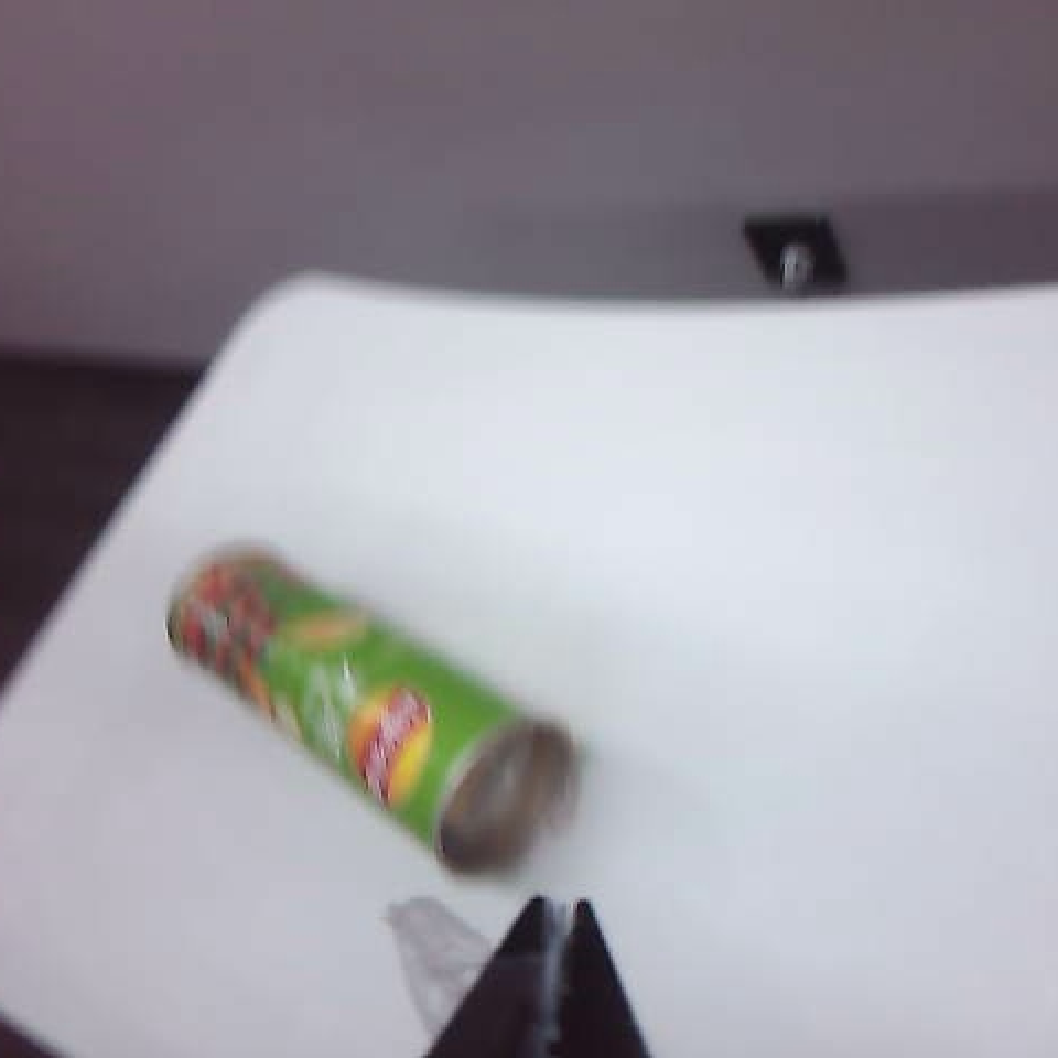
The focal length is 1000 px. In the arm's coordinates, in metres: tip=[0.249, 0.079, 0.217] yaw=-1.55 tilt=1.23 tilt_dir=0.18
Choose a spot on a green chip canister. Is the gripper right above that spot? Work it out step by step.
Green chip canister: at (470, 772)
Spot straight below the gripper: below the picture
Offset right in the picture ~ -0.155 m
Offset up in the picture ~ 0.119 m
Picture right, in the arm's axes = (cos(yaw), sin(yaw)) = (cos(-1.55), sin(-1.55)) = (0.021, -1.000)
Picture up, in the arm's axes = (-sin(yaw), cos(yaw)) = (1.000, 0.021)
Move = offset right * picture right + offset up * picture up = -0.155 * (0.021, -1.000) + 0.119 * (1.000, 0.021) = (0.116, 0.157) m
New position = tip + move = (0.249, 0.079) + (0.116, 0.157) = (0.365, 0.236) m
Distance to move = sqrt(0.116**2 + 0.157**2) = 0.195 m
Lined up (within 0.02 m)? 0.195 >= 0.02, so no
